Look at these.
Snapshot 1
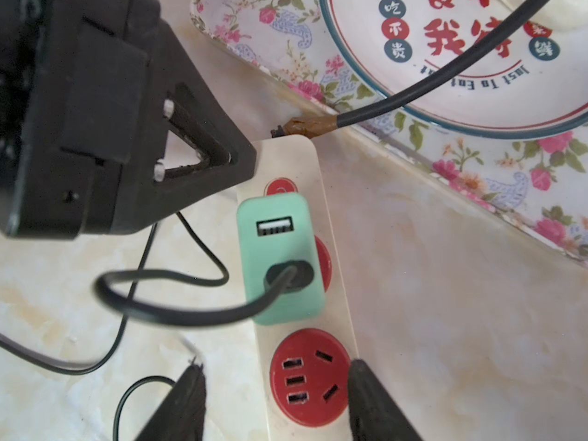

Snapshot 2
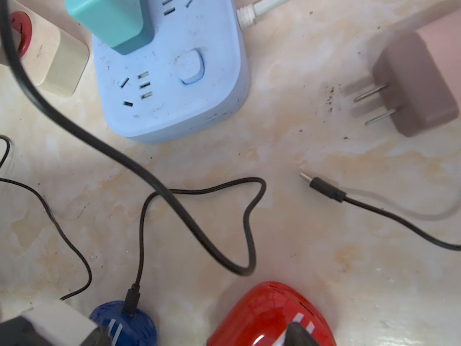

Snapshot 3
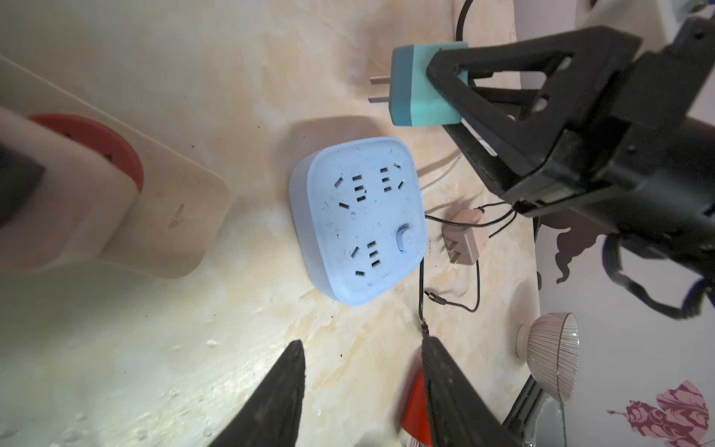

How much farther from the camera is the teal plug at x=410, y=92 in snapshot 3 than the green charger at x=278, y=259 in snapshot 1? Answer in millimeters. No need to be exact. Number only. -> 44
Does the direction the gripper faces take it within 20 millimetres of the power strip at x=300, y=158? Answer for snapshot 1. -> no
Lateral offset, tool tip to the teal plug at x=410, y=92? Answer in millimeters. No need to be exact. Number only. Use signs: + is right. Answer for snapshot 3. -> 31
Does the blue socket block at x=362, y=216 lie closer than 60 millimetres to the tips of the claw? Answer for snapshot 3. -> no
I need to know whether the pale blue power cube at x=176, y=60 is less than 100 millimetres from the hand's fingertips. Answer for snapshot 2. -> no
